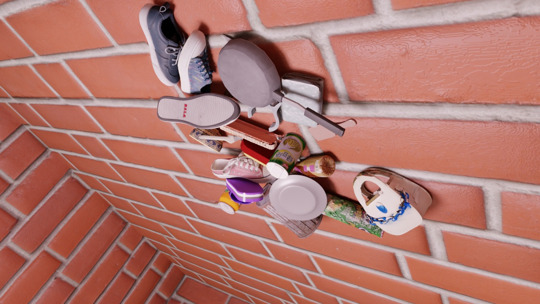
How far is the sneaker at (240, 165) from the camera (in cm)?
124.3
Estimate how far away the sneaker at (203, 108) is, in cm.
110.4
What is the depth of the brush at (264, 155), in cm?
114.2
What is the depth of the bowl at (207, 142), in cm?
126.0
